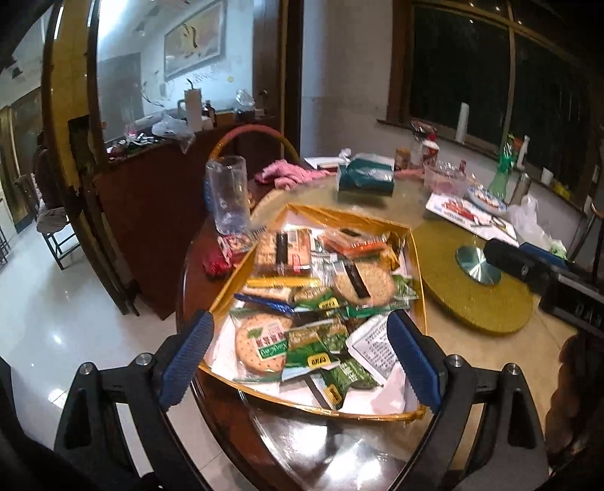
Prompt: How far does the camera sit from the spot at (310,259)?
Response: 26.9 cm or so.

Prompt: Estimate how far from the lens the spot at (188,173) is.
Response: 106.7 cm or so.

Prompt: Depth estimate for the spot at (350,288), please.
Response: Somewhere near 25.0 cm.

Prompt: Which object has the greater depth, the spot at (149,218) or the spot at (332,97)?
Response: The spot at (332,97) is the more distant one.

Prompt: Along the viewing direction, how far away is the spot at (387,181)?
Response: 52.0 cm, roughly.

